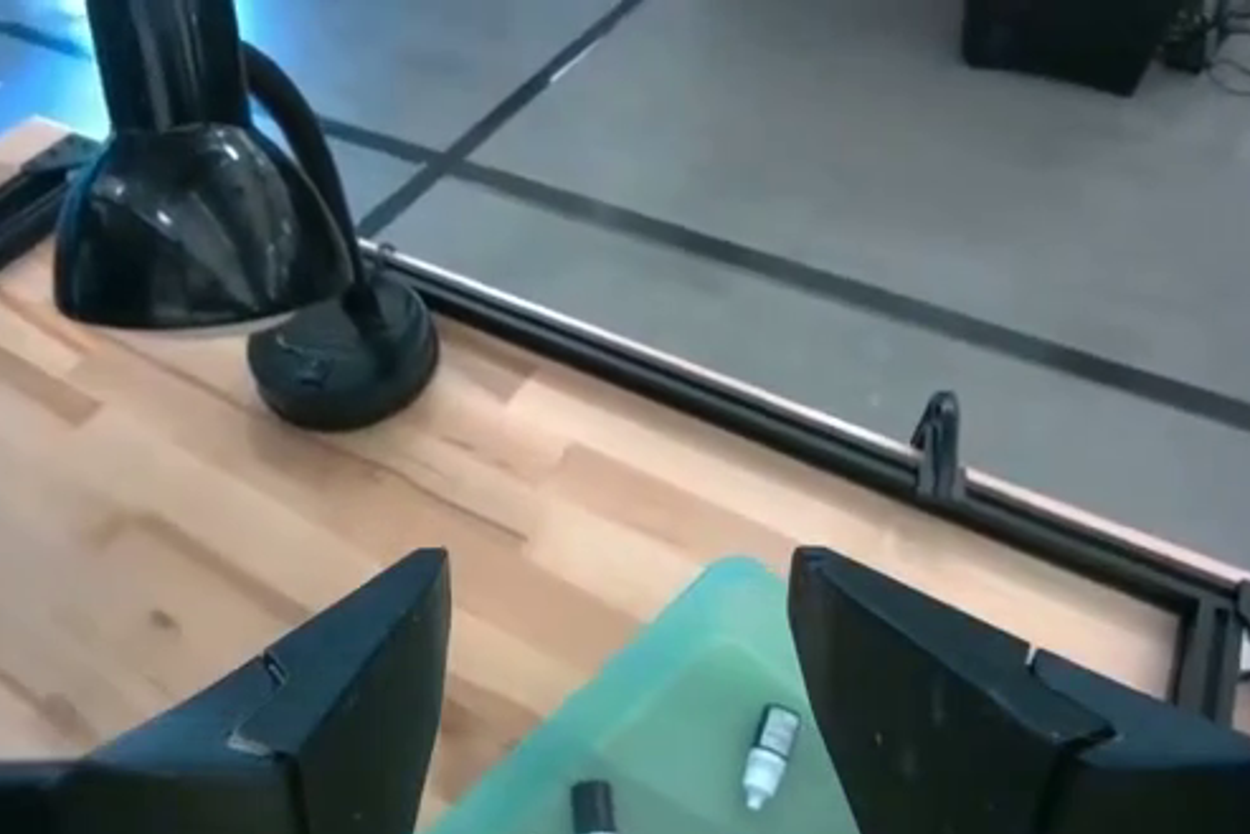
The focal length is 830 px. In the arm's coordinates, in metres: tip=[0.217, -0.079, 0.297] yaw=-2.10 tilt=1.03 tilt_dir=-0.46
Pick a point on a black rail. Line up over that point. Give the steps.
Black rail: pixel (769, 417)
Going straight down, the gripper lands: below the picture
Error right in the picture: about 0.084 m
Error up in the picture: about 0.283 m
Picture right, in the arm's axes = (cos(yaw), sin(yaw)) = (cos(-2.10), sin(-2.10)) = (-0.505, -0.863)
Picture up, in the arm's axes = (-sin(yaw), cos(yaw)) = (0.863, -0.505)
Move = error right * picture right + error up * picture up = 0.084 * (-0.505, -0.863) + 0.283 * (0.863, -0.505) = (0.202, -0.215) m
Target = tip + move = (0.217, -0.079) + (0.202, -0.215) = (0.419, -0.294) m
Length of the move = sqrt(0.202^2 + (-0.215)^2) = 0.295 m
Already lined up (within 0.02 m)? 0.295 >= 0.02, so no
